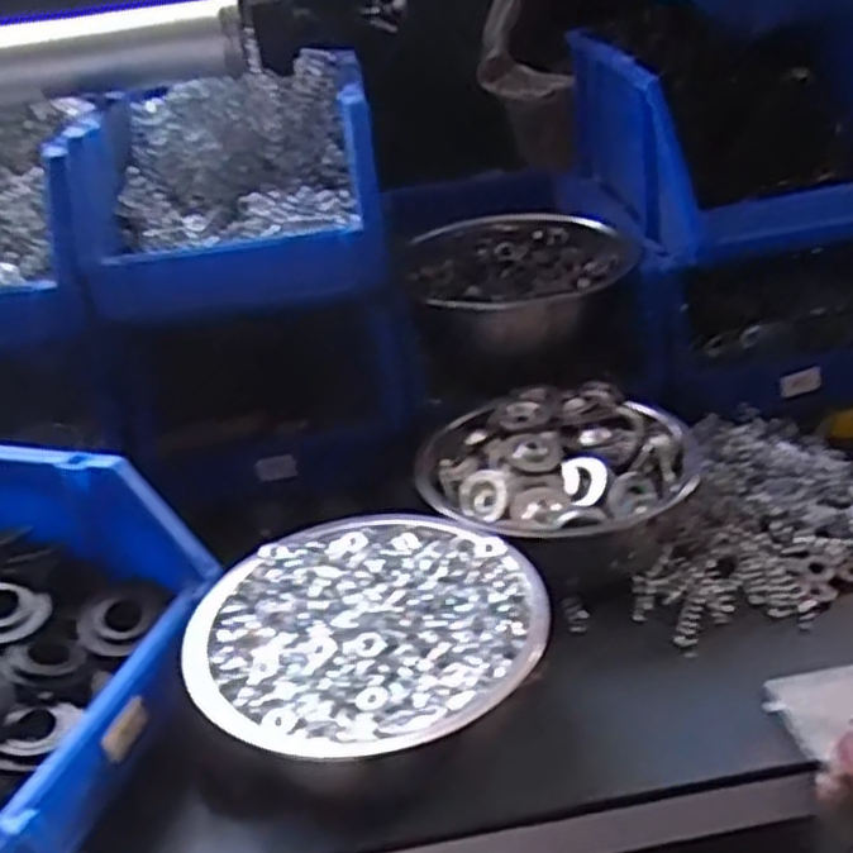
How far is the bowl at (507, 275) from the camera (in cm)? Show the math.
Edges: (404, 258), (639, 258)
Real span ≈ 19.5 cm
Span in the image = 639 - 404 = 235 px
Focal length ≈ 910 px
Depth = focal length · real span / span in the image = 910 · 19.5 / 235 = 75.5 cm
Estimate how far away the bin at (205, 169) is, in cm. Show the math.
Edges: (70, 200), (374, 161)
Real span ≈ 22.8 cm
Span in the image = √((374 - 70)² + (200 - 161)²) = 306 px
Depth = focal length · real span / span in the image = 910 · 22.8 / 306 = 67.8 cm
